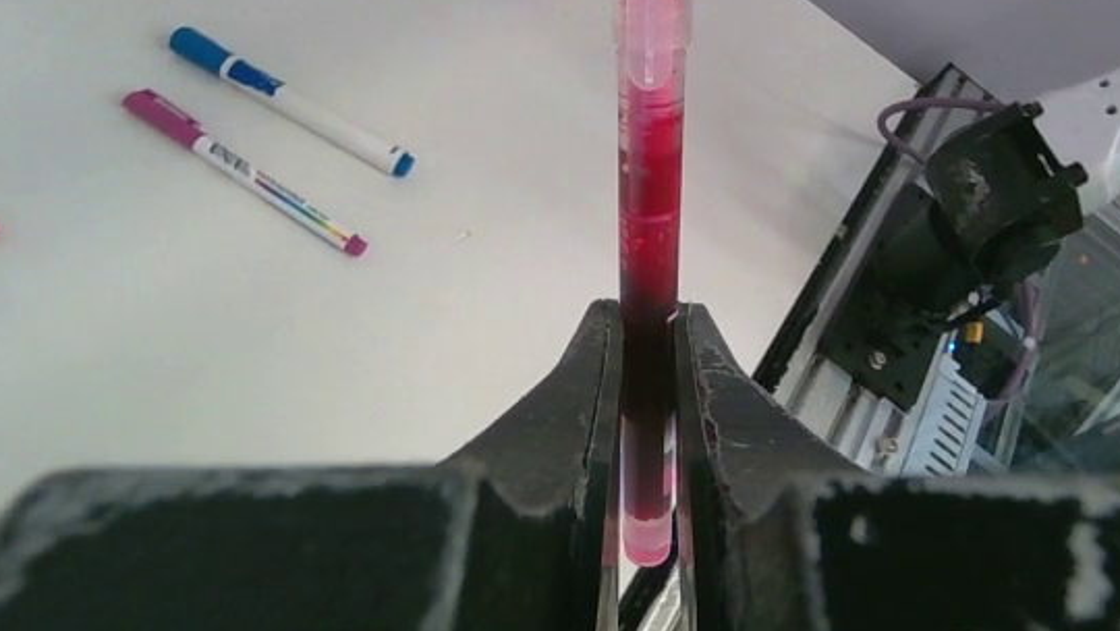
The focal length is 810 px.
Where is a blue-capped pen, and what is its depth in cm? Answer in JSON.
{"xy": [187, 42], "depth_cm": 43.3}
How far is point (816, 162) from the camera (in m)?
0.617
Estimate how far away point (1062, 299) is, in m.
0.680
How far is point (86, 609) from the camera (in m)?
0.032
